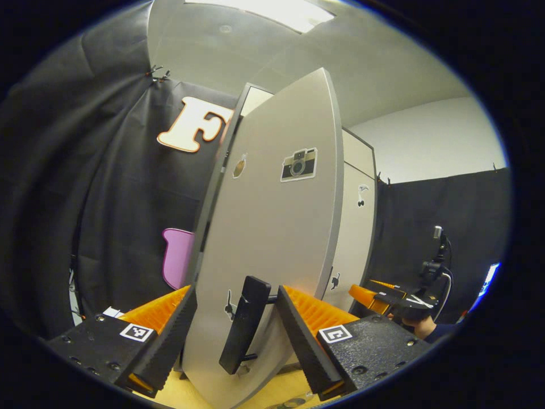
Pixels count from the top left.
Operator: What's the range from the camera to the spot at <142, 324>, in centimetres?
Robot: 5.8 centimetres.
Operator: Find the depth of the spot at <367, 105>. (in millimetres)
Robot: 1685 millimetres.
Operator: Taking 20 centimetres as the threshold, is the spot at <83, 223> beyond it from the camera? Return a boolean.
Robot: True
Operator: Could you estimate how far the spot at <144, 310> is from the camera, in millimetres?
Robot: 71 millimetres.
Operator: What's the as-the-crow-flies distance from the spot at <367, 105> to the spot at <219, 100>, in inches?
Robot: 76.1 inches.
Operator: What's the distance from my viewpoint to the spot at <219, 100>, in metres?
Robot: 0.671 metres.
